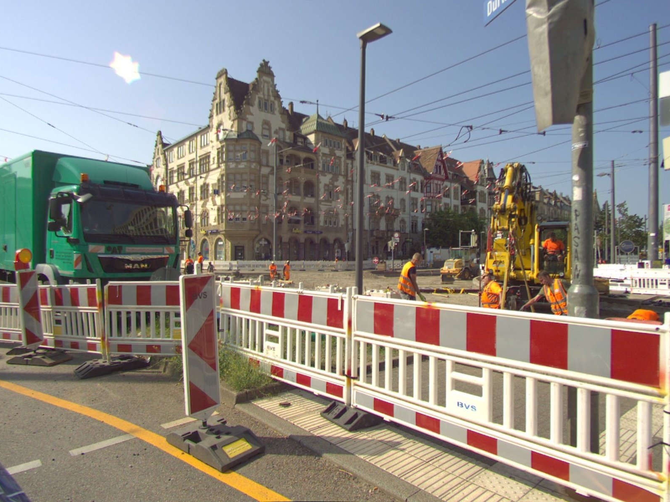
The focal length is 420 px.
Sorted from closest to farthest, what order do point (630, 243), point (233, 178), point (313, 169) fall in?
point (630, 243), point (233, 178), point (313, 169)

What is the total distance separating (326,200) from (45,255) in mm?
48902

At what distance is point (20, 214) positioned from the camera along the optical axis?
8757 mm

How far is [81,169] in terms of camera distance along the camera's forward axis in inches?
319

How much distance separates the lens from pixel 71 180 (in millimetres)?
8029

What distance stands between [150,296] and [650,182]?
26078 millimetres

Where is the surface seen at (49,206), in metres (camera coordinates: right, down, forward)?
(-5.80, -0.89, 8.17)

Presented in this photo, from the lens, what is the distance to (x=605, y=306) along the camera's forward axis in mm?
2302

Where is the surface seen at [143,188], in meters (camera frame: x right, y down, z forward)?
(-4.40, -1.40, 9.37)

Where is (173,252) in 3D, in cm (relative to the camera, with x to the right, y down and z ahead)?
(-348, 3, 883)

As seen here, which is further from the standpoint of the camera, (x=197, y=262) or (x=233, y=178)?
(x=233, y=178)

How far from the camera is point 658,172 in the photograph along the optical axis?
2258 centimetres

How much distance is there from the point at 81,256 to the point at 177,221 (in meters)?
2.18

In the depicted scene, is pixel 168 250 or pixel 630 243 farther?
pixel 630 243

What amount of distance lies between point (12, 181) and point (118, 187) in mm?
2222

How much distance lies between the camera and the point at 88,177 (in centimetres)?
798

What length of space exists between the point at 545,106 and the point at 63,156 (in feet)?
31.0

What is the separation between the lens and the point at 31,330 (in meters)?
8.31

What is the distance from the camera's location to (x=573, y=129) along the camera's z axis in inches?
100.0

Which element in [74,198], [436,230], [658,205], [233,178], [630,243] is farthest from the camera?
[436,230]

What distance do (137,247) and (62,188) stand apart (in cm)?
173

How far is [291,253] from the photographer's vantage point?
2147 inches

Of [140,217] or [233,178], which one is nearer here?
[140,217]
